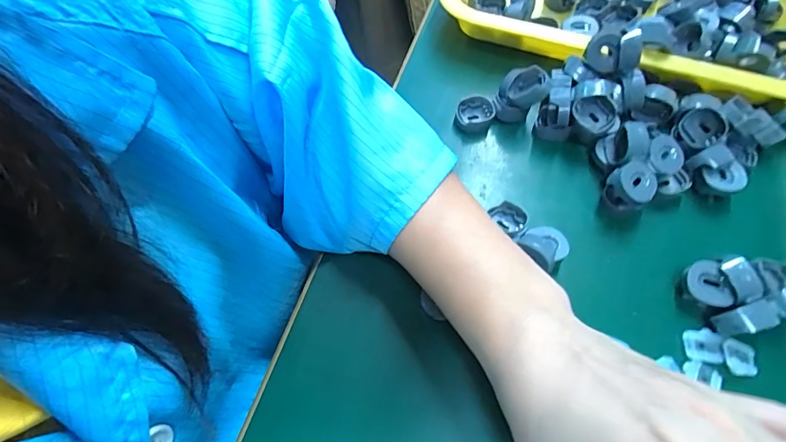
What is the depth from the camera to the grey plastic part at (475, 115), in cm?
31.4
